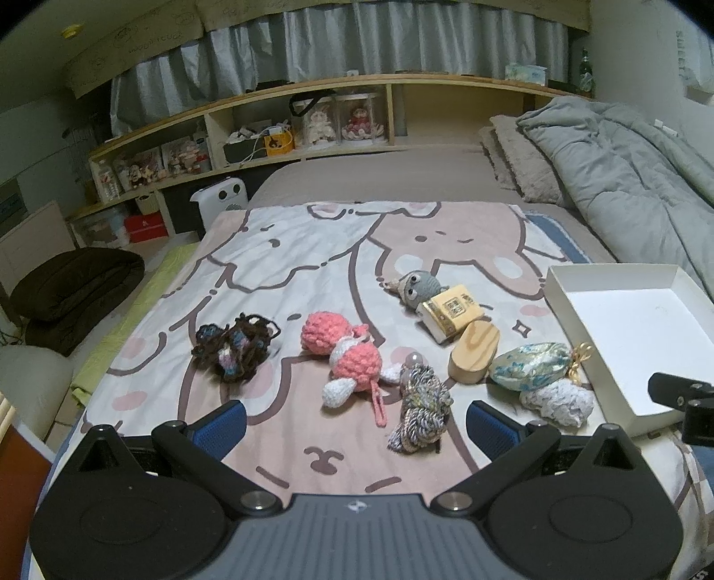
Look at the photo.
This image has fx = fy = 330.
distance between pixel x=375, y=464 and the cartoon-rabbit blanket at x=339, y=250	15.9in
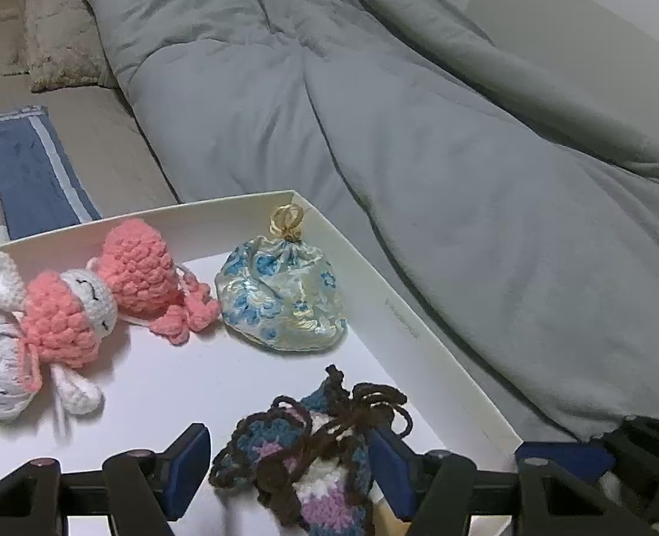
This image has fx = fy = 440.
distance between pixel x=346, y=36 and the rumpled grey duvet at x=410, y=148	9.5in
